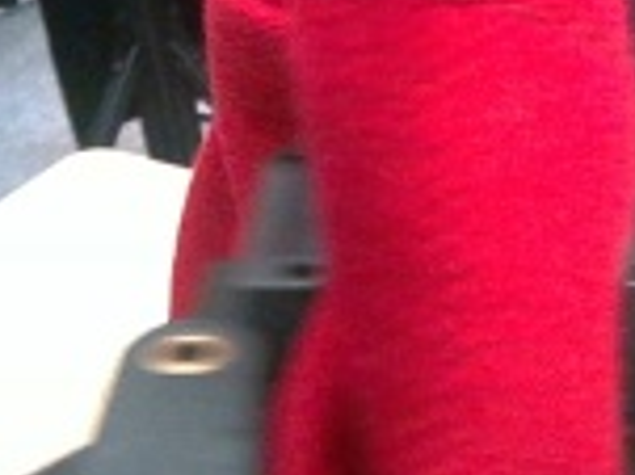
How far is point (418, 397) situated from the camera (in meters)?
0.067

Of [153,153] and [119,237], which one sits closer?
[119,237]

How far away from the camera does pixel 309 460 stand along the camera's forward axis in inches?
2.82

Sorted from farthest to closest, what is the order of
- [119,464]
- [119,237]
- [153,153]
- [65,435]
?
[153,153]
[119,237]
[65,435]
[119,464]

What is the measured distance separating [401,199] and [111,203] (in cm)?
56.0

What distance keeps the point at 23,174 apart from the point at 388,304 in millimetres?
1894

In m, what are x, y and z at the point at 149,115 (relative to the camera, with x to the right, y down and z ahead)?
(-0.302, -0.221, 1.647)

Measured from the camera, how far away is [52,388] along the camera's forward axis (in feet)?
1.541

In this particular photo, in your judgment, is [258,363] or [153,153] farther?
[153,153]

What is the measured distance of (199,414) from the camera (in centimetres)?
6.9

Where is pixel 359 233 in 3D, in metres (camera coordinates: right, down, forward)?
(0.003, 0.000, 0.068)

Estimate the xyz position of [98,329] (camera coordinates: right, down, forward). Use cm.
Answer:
(-11.8, 4.9, 50.3)

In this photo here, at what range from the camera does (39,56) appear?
234.4cm

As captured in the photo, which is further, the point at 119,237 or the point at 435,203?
the point at 119,237

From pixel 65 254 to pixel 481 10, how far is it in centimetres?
51.7

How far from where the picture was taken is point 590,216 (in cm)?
7.4

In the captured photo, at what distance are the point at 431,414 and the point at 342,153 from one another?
2.0 cm

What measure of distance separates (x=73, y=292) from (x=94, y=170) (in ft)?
0.449

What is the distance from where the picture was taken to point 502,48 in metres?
0.077

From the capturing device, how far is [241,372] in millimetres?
73

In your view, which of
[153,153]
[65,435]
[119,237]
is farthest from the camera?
[153,153]

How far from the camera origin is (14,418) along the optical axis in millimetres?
456

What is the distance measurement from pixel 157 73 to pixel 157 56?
0.034 meters
